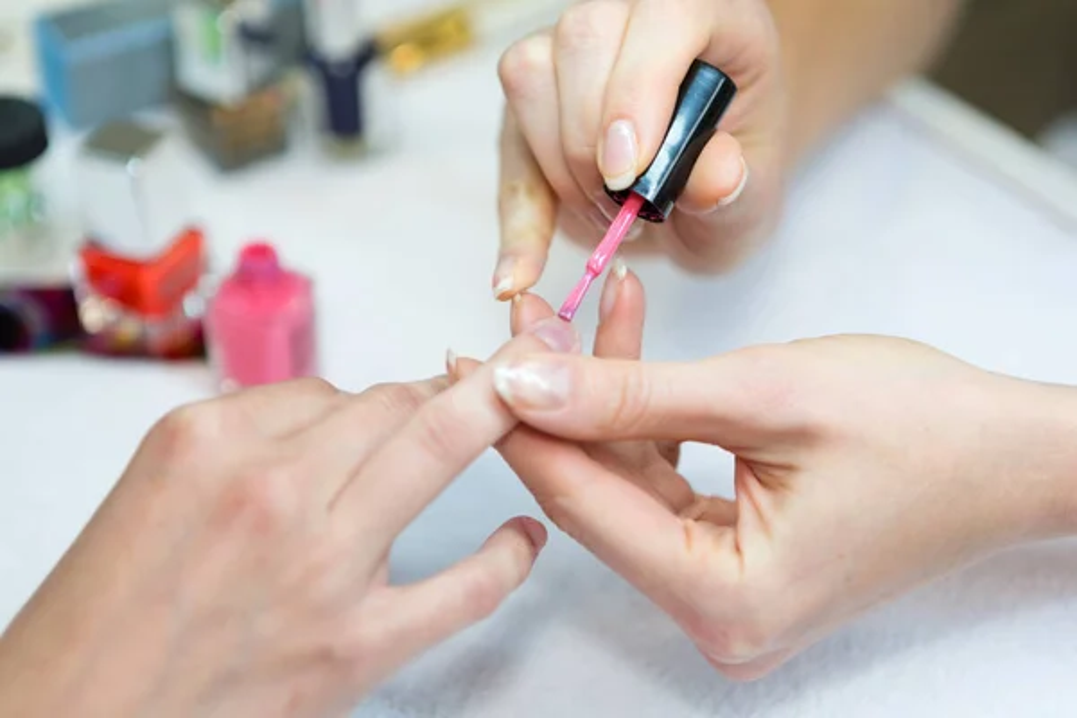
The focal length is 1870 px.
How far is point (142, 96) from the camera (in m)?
0.60
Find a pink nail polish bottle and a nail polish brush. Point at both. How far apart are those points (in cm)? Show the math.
Pink nail polish bottle: at (262, 322), depth ≈ 49.1 cm
Nail polish brush: at (663, 169), depth ≈ 43.7 cm
Offset in the image plane ≈ 10.7 cm
Depth offset = 49.1 - 43.7 = 5.4 cm
Distance = sqrt(offset in the image plane^2 + depth offset^2) = sqrt(10.7^2 + 5.4^2) = 12.0 cm
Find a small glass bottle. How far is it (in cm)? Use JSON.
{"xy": [139, 246], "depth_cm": 51.5}
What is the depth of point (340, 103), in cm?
58.0
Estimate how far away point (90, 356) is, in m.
0.52
